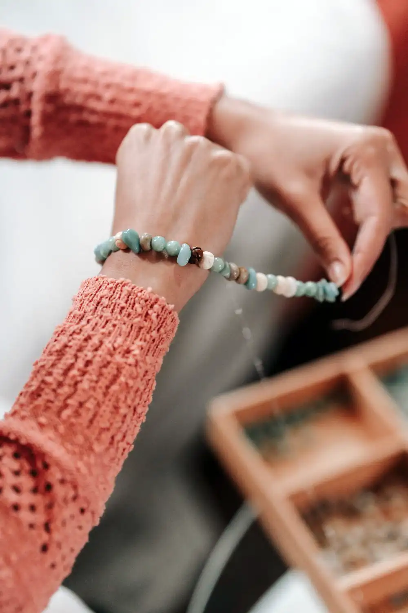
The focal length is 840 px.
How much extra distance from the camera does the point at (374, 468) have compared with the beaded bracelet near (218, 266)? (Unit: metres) 0.163
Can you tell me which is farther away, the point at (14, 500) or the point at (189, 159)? point at (189, 159)
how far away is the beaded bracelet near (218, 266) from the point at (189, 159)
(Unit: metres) 0.067
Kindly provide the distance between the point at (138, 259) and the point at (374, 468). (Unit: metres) 0.290
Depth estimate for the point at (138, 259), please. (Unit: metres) 0.456
